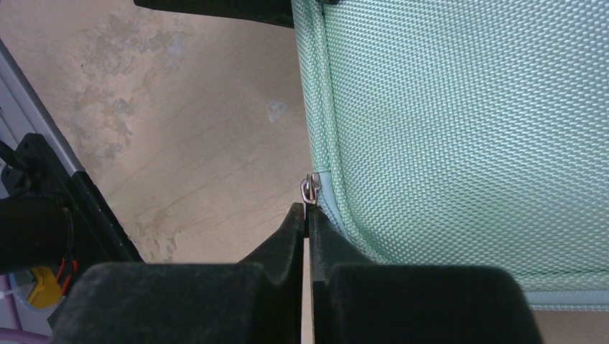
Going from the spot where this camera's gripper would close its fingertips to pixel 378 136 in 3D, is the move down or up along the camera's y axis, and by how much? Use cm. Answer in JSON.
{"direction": "up", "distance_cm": 3.3}

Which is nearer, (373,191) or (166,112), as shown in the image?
(373,191)

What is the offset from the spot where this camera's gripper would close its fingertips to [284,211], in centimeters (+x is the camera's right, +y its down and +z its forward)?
(-1.7, 0.9, 7.5)

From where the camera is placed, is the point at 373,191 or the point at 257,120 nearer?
the point at 373,191

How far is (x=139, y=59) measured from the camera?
27.2cm

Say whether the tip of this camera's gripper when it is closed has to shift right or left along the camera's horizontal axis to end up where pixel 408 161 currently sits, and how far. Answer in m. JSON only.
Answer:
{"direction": "right", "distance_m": 0.043}

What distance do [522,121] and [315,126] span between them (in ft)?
0.267

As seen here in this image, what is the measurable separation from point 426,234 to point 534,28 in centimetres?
9.0

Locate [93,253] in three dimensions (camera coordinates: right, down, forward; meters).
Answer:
(-0.196, 0.069, 0.278)

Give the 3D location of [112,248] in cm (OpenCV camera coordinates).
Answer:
(-17.8, 6.4, 27.8)

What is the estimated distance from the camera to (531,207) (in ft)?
0.392

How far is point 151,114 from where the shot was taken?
268 mm

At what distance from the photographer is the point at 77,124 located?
0.302 m

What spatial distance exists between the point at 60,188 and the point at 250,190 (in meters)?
0.202

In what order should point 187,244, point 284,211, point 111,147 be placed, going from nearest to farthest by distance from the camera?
1. point 284,211
2. point 187,244
3. point 111,147

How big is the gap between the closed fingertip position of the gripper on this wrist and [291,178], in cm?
7.5

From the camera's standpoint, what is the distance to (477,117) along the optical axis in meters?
0.124

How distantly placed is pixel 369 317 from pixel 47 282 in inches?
15.18

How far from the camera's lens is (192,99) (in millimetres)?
252

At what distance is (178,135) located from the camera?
258 millimetres

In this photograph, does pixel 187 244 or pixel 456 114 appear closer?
pixel 456 114

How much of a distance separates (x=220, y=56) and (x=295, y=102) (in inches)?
2.98

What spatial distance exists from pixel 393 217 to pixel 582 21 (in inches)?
3.93

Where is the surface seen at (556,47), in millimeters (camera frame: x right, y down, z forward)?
(92, -49, 116)

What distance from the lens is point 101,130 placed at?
290mm

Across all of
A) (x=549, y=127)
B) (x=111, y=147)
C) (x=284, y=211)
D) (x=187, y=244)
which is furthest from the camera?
(x=111, y=147)

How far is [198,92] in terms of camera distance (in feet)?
0.820
